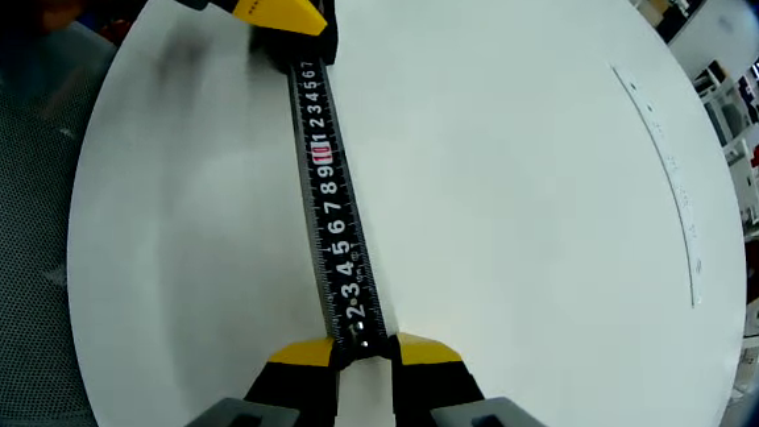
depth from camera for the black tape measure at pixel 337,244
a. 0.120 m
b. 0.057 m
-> a. 0.120 m
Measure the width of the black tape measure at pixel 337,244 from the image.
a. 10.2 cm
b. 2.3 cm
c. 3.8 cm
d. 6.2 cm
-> b. 2.3 cm
